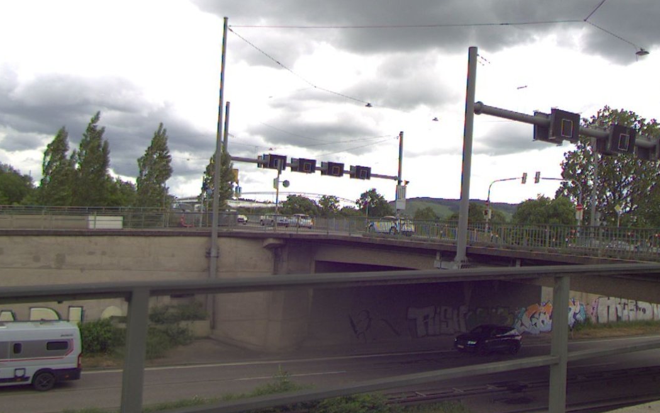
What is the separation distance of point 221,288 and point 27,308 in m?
10.1

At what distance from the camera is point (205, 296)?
115 ft

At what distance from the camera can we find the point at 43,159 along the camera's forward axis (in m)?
40.8

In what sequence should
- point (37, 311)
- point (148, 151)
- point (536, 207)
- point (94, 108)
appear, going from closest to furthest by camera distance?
point (37, 311)
point (148, 151)
point (94, 108)
point (536, 207)

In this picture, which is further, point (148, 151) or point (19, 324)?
point (148, 151)

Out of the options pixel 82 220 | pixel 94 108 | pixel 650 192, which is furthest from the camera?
pixel 650 192

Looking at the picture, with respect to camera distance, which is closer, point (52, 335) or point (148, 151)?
point (52, 335)

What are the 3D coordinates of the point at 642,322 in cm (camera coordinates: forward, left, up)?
(5562, -2790, -998)

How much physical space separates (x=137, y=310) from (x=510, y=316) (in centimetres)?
2877

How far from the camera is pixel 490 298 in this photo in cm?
4694

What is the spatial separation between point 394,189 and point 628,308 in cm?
2471

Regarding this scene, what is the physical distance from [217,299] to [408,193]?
3246 centimetres

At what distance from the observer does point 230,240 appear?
1415 inches

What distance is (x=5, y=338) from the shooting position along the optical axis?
24.1 meters

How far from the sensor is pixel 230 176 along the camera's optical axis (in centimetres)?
5419

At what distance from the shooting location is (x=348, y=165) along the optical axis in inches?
2409

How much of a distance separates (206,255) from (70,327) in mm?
10659

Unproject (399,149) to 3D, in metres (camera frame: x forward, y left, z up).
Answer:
(64.43, -7.13, 5.66)

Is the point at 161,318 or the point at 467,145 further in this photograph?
the point at 161,318

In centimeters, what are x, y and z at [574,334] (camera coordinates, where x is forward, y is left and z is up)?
(4769, -1870, -947)

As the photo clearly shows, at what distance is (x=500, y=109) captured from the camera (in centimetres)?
2626

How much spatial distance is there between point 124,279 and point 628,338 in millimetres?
36935

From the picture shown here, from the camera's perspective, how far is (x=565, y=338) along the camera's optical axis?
45.9 metres
